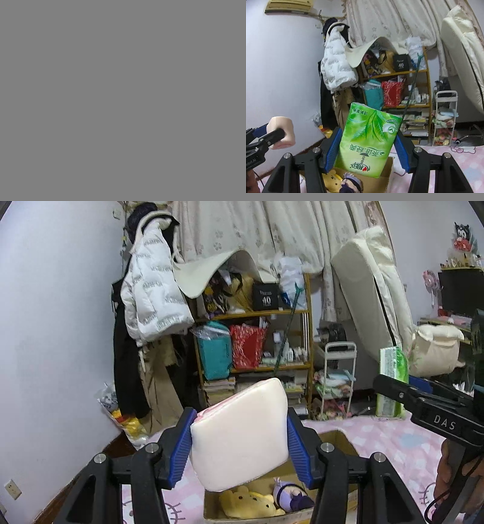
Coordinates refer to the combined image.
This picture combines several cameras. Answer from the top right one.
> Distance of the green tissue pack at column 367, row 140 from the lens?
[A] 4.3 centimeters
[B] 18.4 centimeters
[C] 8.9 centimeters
C
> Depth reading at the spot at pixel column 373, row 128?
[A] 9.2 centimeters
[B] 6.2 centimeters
A
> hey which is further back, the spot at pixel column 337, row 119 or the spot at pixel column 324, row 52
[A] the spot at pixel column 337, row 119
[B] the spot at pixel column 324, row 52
A
